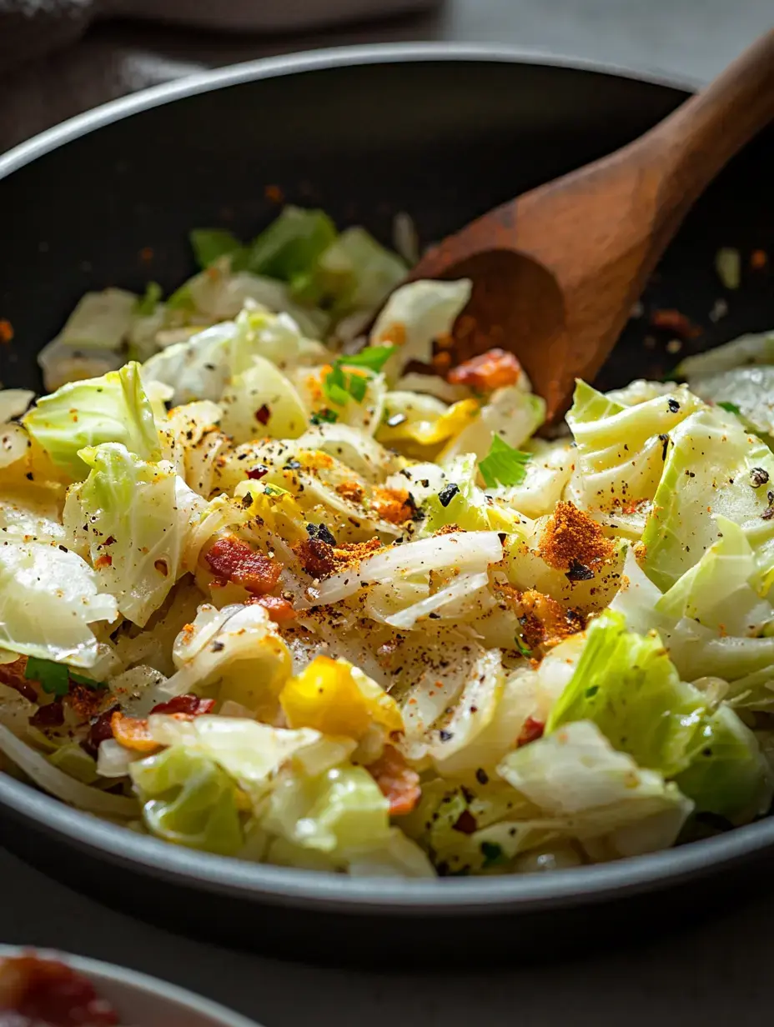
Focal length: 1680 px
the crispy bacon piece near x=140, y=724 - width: 1 cm
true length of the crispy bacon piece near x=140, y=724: 3 cm
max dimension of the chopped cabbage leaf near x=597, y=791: 4 cm
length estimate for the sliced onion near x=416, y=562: 5 cm
